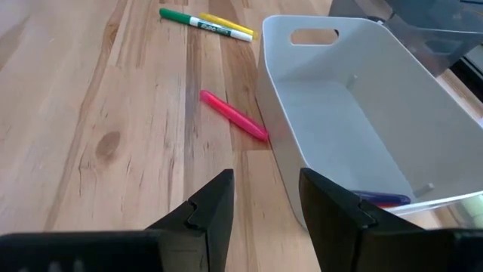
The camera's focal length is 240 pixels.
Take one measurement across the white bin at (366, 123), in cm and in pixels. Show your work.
Physical span ≈ 16.4 cm
Edges: (265, 123), (455, 102)
Span in pixels = √((455 − 265)² + (123 − 102)²) = 191 px
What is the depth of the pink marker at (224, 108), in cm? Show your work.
Physical span ≈ 8.7 cm
Edges: (200, 92), (267, 137)
Span in pixels = √((267 − 200)² + (137 − 92)²) = 81 px
Distance from the camera = focal length × physical span / span in pixels = 240 × 8.7 / 81 = 25.8 cm
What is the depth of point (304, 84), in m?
0.30
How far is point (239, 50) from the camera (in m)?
0.33
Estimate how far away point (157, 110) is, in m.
0.24
